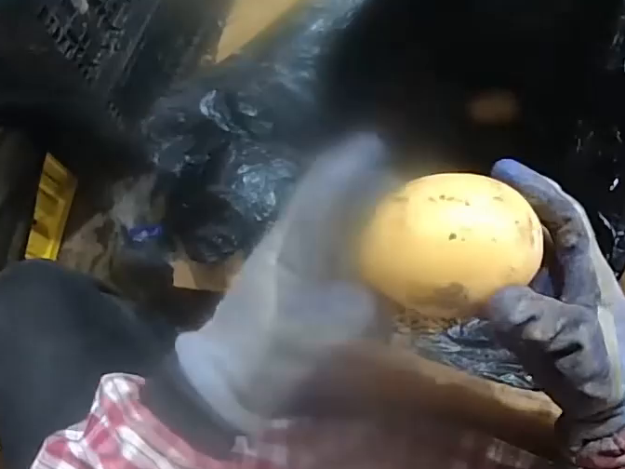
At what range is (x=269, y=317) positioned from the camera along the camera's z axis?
265 millimetres

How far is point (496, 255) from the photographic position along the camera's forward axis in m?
0.267

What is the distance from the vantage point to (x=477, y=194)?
0.270 metres

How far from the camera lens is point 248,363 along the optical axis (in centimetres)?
25.9

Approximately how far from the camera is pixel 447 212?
10.38 inches

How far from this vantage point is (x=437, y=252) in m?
0.263

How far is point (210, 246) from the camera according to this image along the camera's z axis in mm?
421

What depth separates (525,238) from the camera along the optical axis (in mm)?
274

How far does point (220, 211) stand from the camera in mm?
416
